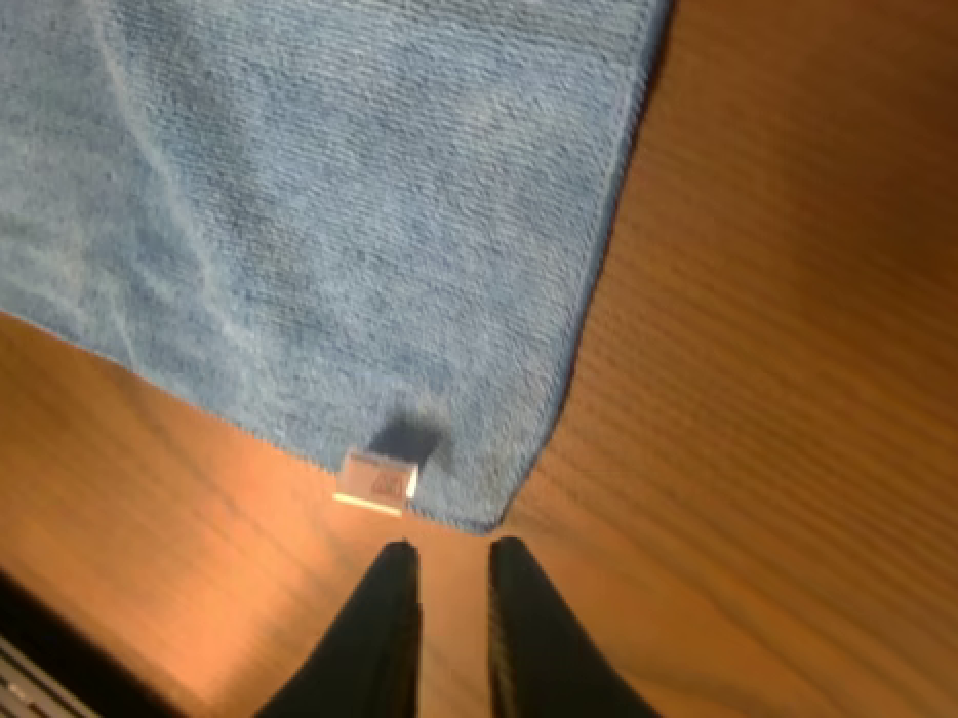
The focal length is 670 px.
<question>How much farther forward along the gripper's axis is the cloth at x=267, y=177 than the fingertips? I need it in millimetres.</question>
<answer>130 millimetres</answer>
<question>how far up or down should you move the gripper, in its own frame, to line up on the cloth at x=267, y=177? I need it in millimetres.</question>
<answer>34 millimetres up</answer>
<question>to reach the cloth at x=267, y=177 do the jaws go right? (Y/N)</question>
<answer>N</answer>
